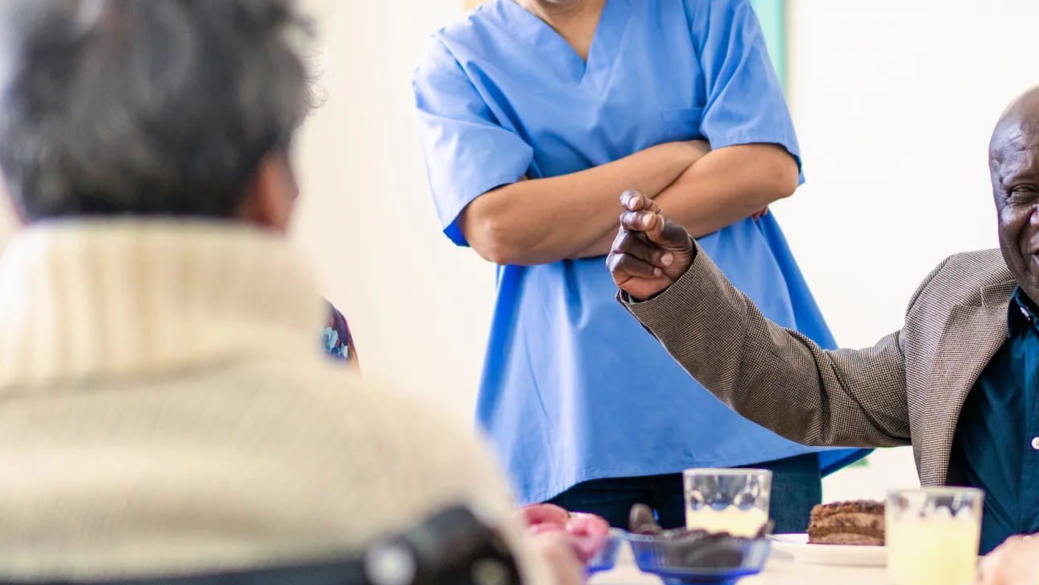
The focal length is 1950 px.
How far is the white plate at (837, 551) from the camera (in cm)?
188.9
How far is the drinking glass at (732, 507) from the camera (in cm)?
183.2
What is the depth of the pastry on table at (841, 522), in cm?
195.2
